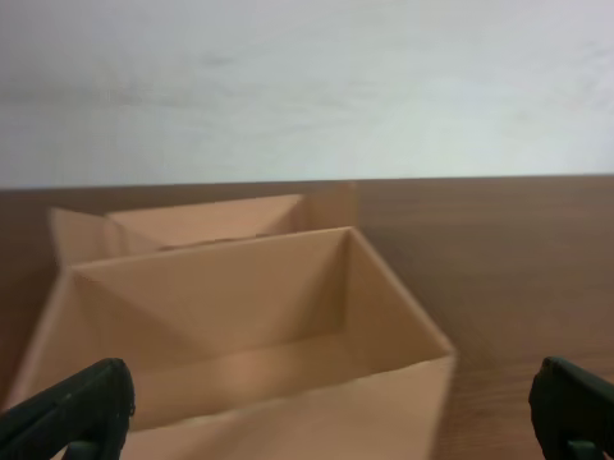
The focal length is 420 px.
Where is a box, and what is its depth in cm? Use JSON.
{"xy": [282, 346], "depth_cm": 33.5}
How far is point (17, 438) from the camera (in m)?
0.062
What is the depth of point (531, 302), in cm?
39.8
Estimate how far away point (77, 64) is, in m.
0.512
